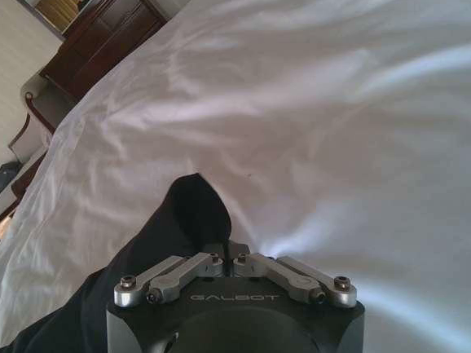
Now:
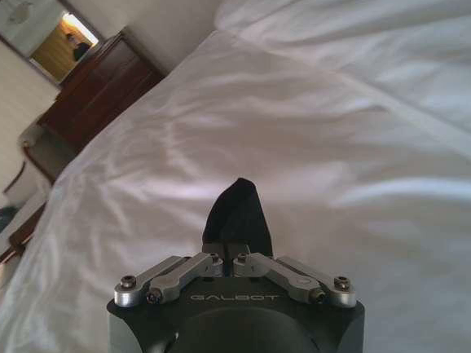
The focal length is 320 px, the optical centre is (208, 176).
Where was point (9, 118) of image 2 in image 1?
[12, 70]
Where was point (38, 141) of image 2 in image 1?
[41, 93]
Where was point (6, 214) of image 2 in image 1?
[12, 169]
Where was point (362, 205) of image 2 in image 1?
[388, 91]
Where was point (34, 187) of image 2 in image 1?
[39, 142]
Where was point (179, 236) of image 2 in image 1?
[178, 154]
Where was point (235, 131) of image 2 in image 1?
[243, 48]
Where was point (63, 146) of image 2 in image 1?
[67, 100]
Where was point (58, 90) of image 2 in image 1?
[61, 41]
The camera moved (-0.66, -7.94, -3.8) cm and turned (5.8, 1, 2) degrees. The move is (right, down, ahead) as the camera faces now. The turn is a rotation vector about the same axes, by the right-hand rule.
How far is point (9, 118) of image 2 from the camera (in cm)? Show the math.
Match in image 1: (12, 70)
Lens distortion: small
With the camera's turn undone = (12, 70) rotated by (-5.8, -1, -2) degrees = (7, 111)
Disparity in y = 111 − 118 = -7 px, too small to triangulate
Estimated depth ≈ 332.4 cm
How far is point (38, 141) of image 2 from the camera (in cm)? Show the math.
Match in image 1: (41, 93)
Lens distortion: small
With the camera's turn undone = (41, 93) rotated by (-5.8, -1, -2) degrees = (35, 132)
Disparity in y = 132 − 141 = -9 px, too small to triangulate
Estimated depth ≈ 286.6 cm
